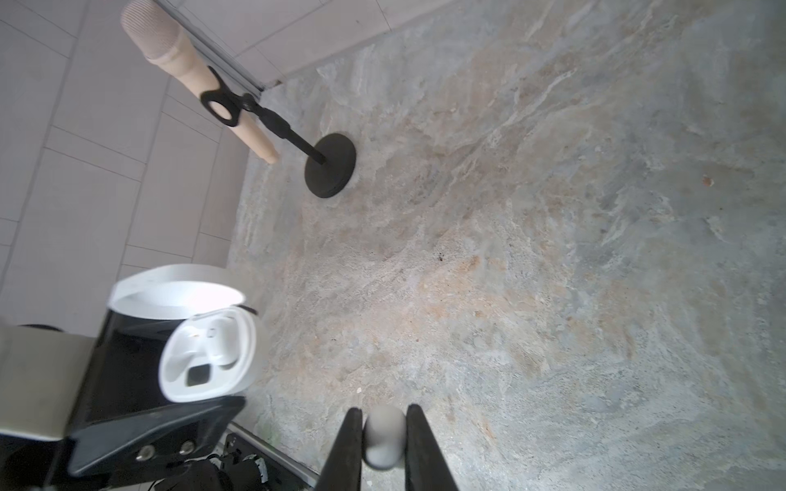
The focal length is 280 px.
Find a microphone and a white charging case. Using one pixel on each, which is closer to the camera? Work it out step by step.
Microphone: at (154, 31), depth ≈ 28.0 cm
White charging case: at (192, 292), depth ≈ 13.9 cm
Compare the depths: 13.9 < 28.0
Answer: white charging case
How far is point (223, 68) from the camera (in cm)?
65.0
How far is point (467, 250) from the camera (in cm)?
36.2
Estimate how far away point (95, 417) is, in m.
0.15
